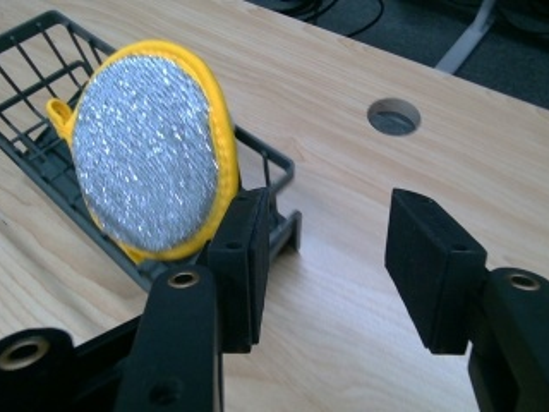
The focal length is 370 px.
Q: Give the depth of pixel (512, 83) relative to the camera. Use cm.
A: about 130.3 cm
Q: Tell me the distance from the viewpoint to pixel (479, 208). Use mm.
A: about 285 mm
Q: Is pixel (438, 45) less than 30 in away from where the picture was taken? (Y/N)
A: N
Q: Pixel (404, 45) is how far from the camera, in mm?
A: about 1424 mm
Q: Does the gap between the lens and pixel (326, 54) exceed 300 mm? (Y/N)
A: Y
